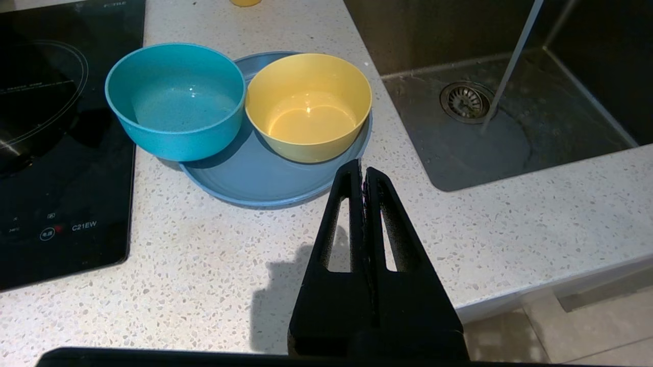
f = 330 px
### Between the surface at <378, 163> and the surface at <525, 68>, which is further from where the shot was taken?
the surface at <525, 68>

### I'd like the distance from the camera to the plate near <265, 179>.
around 32.1 cm

### i need the depth for the surface at <630, 234>
around 29.3 cm

### If I'm looking through this camera, how far away is the surface at <467, 128>?
around 62.8 cm

### By how much does the camera's distance to the surface at <524, 81> exceed its distance to the surface at <522, 243>?
around 39.0 cm

